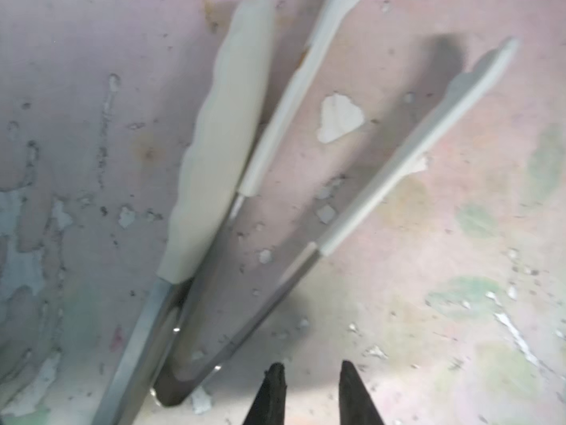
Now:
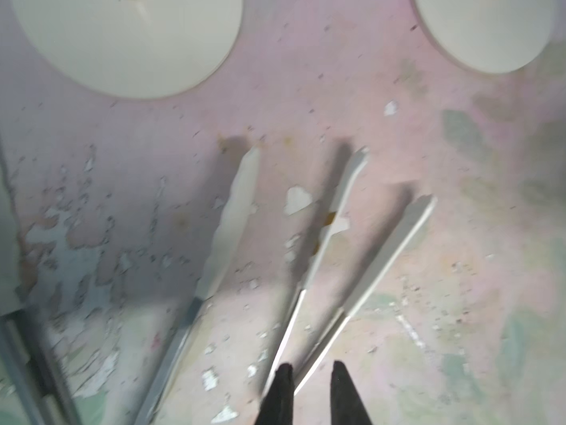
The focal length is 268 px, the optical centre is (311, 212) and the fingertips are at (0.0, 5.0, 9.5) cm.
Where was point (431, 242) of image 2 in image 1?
[565, 196]
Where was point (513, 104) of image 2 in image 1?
out of view
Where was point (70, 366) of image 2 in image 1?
out of view
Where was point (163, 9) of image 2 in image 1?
out of view
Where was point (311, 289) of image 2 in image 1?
[358, 266]
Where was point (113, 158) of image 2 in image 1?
[28, 40]
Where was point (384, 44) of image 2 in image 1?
out of view
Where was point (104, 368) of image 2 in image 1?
[41, 376]
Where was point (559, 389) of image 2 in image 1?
out of view
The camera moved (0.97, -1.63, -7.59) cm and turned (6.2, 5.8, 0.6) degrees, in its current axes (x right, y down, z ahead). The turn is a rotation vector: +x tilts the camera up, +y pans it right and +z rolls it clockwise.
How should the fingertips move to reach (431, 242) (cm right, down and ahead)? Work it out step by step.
Same point in image 1: (565, 196)
Lens distortion: small
Corrected for the turn = (565, 196) rotated by (-6.2, -5.8, -0.6) degrees = (518, 223)
Parallax in x = 518 - 431 = 87 px
Pixels from centre = 518 - 311 = 207 px
Depth = (focal length × move right - pixels from centre × move ahead) / parallax = (268 × 0.97 - 207 × (-7.59)) / 87 = (259.96 - (-1571.13)) / 87 = 1831.09 / 87 = 21.0 cm
Right of the camera ≈ 9.4 cm
Down from the camera ≈ 2.2 cm
Offset = (right, down, depth) - fingertips = (9.4, 2.2, 21.0) - (0.0, 5.0, 9.5) = (9.4, -2.8, 11.5) cm
Is that point where the fingertips would close? no
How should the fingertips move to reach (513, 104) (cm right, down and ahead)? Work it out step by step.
Same point in image 1: out of view, so can't triangulate
Depth by eye ≈ 23.4 cm
Right of the camera ≈ 17.7 cm
Down from the camera ≈ -8.9 cm
Offset = (right, down, depth) - fingertips = (17.7, -8.9, 23.4) - (0.0, 5.0, 9.5) = (17.7, -13.9, 13.9) cm
Is that point where the fingertips would close? no
